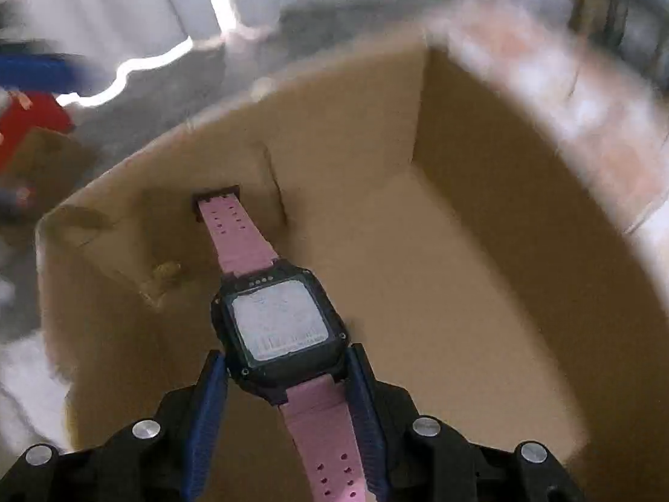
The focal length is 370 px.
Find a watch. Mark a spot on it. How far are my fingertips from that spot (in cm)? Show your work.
Where the fingertips would meet: at (286, 370), depth ≈ 12.9 cm
Watch: at (281, 333), depth ≈ 11.6 cm
Ahead = object depth - fingertip depth = 11.6 - 12.9 = -1.3 cm
Right of the fingertips ≈ -0.1 cm
Down from the fingertips ≈ -1.6 cm
Total distance = √(ahead² + right² + down²) = √((-1.3)² + (-0.1)² + (-1.6)²) = 2.1 cm
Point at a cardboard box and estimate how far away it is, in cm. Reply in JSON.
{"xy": [486, 286], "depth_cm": 21.7}
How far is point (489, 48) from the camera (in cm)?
31.0
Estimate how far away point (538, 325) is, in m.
0.198
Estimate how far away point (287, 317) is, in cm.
12.0
